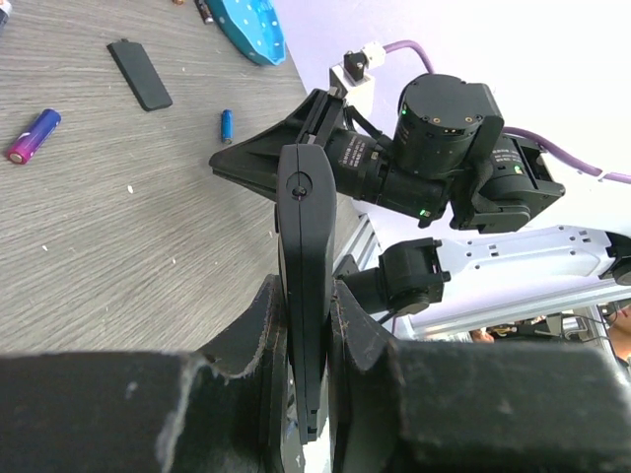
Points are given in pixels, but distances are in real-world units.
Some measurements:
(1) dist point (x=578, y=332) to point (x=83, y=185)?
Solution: 42.8 inches.
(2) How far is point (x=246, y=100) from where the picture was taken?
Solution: 19.5 inches.
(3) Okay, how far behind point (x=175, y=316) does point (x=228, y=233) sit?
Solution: 3.5 inches.
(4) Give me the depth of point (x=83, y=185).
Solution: 9.7 inches.
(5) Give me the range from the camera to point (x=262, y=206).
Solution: 17.6 inches.
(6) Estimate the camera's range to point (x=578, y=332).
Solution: 37.0 inches.
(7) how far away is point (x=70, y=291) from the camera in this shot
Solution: 8.7 inches.
